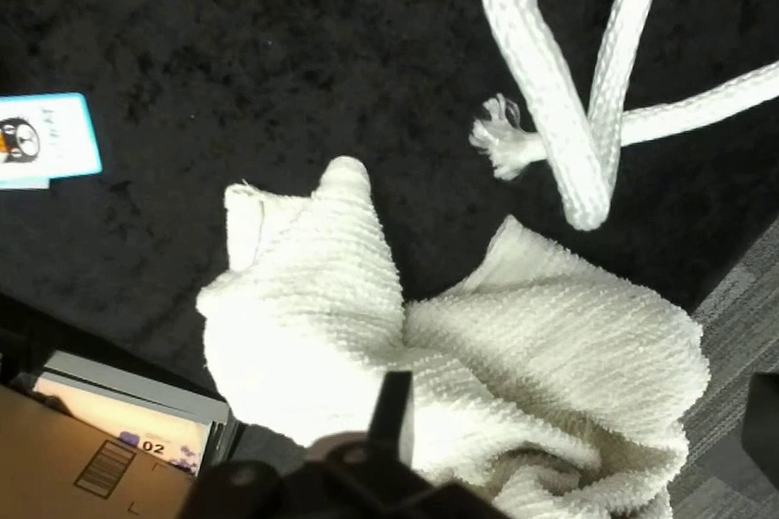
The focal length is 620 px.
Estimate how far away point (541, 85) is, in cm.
20.2
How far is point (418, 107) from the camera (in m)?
0.26
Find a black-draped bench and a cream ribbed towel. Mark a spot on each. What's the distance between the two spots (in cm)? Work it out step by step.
Black-draped bench: pixel (148, 202), depth ~ 27.1 cm
Cream ribbed towel: pixel (463, 364), depth ~ 26.9 cm
Difference in the image plane ~ 15.4 cm
Depth difference = 27.1 - 26.9 = 0.2 cm
Distance = sqrt(difference in the image plane**2 + depth difference**2) = sqrt(15.4**2 + 0.2**2) = 15.4 cm
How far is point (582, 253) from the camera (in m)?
0.28
